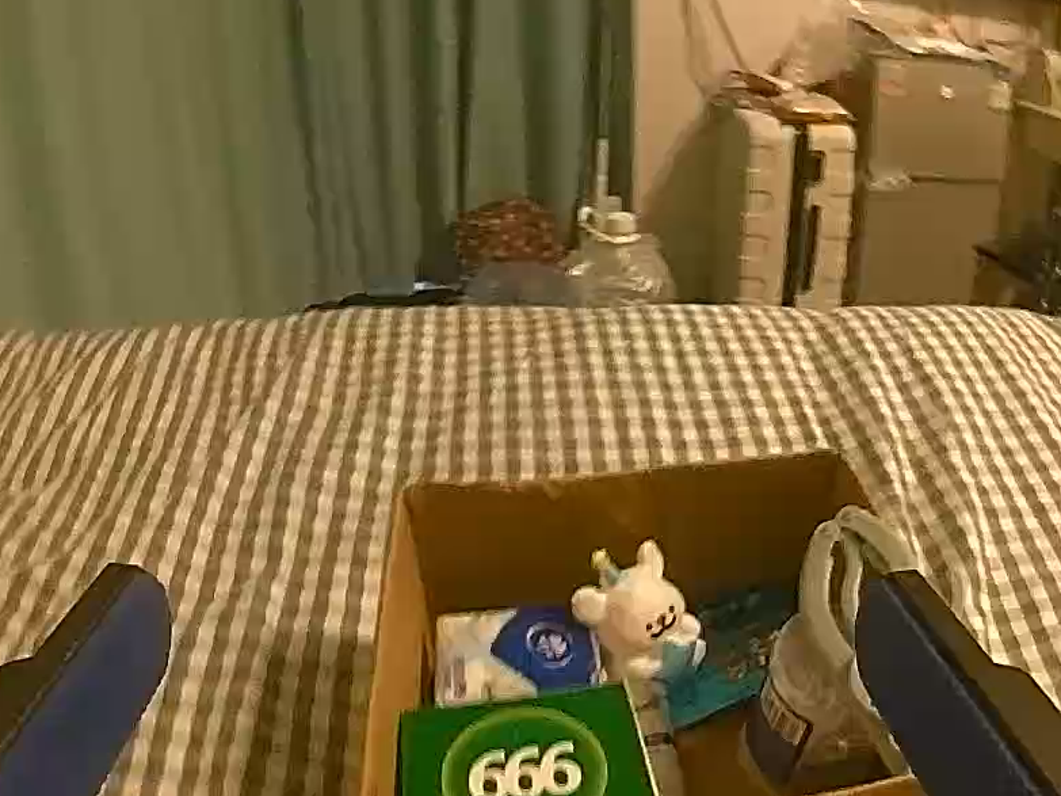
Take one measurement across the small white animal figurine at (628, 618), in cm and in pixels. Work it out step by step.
Physical size ≈ 4.3 cm
Opposite edges: (597, 635), (680, 591)
Size in pixels = √((680 - 597)² + (635 - 591)²) = 94 px
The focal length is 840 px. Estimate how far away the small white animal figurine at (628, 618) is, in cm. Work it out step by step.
Distance from the camera = focal length × physical size / size in pixels = 840 × 4.3 / 94 = 38.4 cm
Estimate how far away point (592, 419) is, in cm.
57.3
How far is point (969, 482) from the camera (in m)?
0.473
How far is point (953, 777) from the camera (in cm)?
7.6
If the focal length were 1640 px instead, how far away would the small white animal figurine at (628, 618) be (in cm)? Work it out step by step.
Distance from the camera = focal length × physical size / size in pixels = 1640 × 4.3 / 94 = 75.0 cm
